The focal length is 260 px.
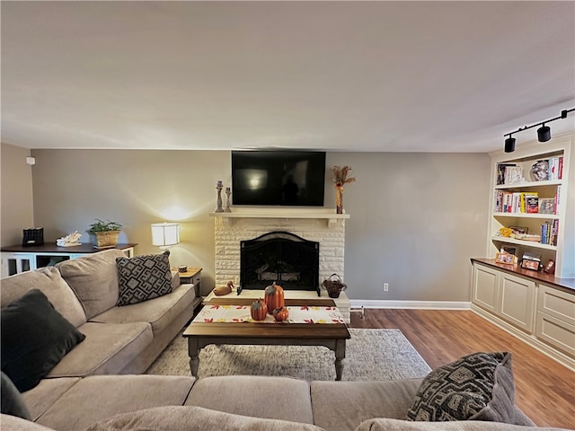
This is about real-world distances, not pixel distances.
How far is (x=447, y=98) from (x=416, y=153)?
208 cm

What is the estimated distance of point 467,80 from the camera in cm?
155

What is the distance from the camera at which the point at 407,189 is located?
3.79 m

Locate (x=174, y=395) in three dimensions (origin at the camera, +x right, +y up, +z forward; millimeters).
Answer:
(-575, -918, 1340)

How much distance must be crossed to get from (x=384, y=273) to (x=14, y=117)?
4463mm

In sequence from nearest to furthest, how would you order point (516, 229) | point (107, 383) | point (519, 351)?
point (107, 383), point (519, 351), point (516, 229)

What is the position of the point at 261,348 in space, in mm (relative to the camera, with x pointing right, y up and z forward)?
(-263, -1371, 2701)

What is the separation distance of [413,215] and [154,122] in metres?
3.46

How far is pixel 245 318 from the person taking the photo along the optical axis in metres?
2.24

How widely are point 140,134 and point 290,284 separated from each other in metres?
2.63

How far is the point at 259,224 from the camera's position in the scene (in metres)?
3.71

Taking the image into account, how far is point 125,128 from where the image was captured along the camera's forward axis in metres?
2.67

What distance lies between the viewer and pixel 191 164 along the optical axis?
3799mm

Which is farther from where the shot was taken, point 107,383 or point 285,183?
point 285,183

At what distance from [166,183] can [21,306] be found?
2.47 meters

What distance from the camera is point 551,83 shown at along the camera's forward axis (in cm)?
159

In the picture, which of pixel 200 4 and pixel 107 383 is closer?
pixel 200 4

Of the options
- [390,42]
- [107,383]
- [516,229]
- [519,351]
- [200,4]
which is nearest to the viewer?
[200,4]

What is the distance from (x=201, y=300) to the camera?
3.77 metres

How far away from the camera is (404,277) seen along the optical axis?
383 cm

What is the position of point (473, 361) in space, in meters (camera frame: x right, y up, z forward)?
(0.75, -0.59, 1.06)

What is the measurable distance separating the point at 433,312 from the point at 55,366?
4.08 metres

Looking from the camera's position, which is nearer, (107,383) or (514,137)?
(107,383)
